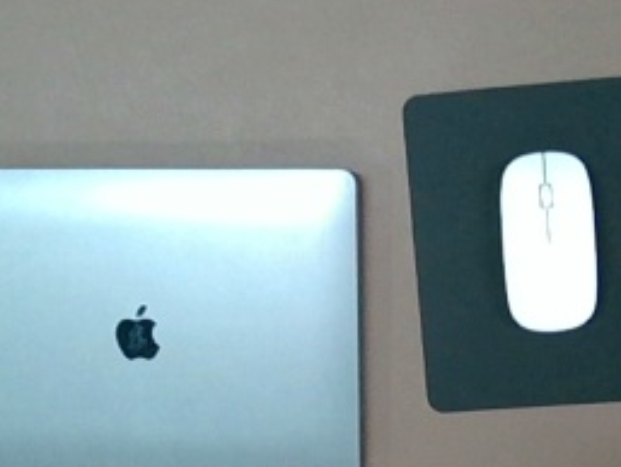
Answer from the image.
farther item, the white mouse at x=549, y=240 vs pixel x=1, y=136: pixel x=1, y=136
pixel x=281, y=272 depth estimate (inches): 25
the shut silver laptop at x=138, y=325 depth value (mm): 659
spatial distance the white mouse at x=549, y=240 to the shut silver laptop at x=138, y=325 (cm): 28
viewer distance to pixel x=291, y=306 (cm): 63
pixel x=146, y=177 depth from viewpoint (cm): 65
